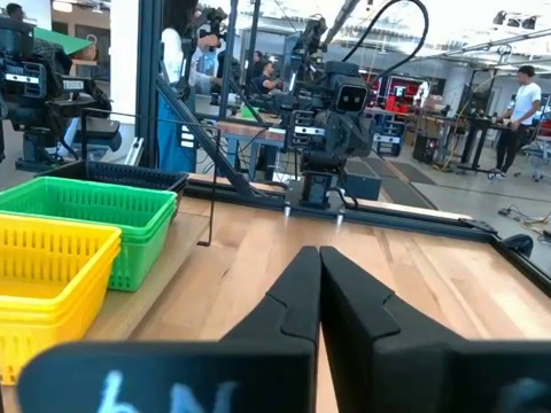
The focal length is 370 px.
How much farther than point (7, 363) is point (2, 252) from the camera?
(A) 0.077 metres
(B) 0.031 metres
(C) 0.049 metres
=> (A) 0.077 metres
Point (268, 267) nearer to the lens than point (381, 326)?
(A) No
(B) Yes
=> (A) No
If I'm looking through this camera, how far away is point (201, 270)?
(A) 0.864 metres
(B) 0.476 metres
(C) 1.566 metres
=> (B) 0.476 metres
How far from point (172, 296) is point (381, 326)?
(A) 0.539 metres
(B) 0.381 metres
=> (B) 0.381 metres
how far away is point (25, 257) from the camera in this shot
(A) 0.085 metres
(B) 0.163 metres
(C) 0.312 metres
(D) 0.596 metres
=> (C) 0.312 metres
